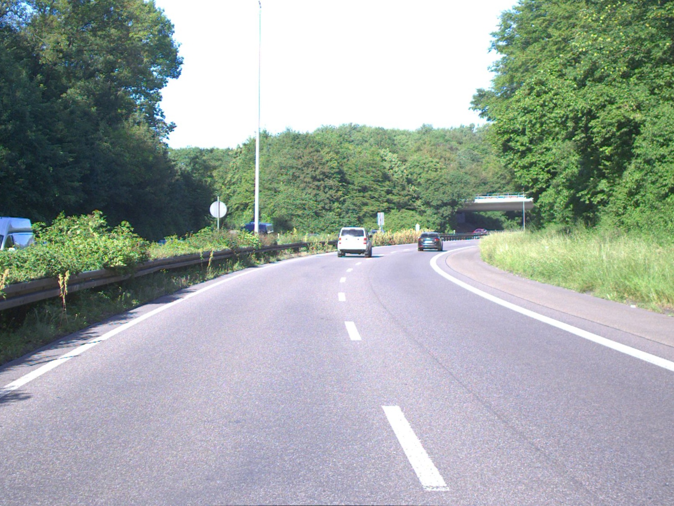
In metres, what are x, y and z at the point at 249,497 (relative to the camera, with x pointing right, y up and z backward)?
(-0.52, -1.43, -8.49)

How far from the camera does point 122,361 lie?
55.2ft

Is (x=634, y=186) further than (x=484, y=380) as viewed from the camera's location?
Yes

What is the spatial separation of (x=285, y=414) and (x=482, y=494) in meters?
3.96

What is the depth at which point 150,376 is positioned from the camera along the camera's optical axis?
1516 cm

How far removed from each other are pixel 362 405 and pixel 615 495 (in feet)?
14.9

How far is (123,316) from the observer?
24.9 metres

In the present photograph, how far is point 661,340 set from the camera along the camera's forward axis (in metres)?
21.5

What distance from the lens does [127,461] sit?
31.4 feet

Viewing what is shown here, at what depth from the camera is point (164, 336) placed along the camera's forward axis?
20.8m

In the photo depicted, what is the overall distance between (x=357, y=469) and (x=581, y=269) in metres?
33.6

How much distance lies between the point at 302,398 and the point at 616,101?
142 feet

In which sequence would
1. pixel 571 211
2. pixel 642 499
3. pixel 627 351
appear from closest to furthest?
1. pixel 642 499
2. pixel 627 351
3. pixel 571 211

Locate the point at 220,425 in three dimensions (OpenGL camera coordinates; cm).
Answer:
(-93, -137, -1154)

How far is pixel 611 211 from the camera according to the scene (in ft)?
208

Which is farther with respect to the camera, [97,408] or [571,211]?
[571,211]

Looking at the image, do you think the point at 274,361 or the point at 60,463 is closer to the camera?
the point at 60,463

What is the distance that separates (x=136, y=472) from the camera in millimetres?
9303

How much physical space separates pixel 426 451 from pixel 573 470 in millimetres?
1148

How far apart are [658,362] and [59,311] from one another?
8.66 meters

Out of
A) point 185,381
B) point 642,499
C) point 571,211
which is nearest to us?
point 642,499

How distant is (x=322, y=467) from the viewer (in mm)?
9465

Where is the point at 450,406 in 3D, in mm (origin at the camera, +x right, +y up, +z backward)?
(1022, -1368, -12962)
